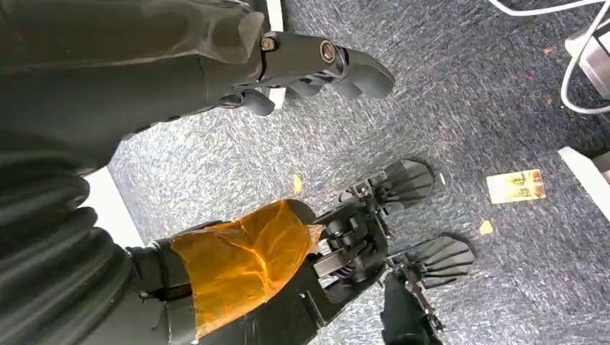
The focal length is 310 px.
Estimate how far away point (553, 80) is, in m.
0.55
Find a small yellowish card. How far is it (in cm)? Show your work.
Pixel: (516, 185)
Opposite edges: (513, 172), (517, 201)
Apparent size = √((517 − 513)² + (201 − 172)²) = 29 px
Physical size ≈ 6.1 cm
Distance from the camera = focal length × physical size ÷ apparent size = 310 × 6.1 ÷ 29 = 65.2 cm
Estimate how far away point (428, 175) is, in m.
0.70
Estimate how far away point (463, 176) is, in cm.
66.9
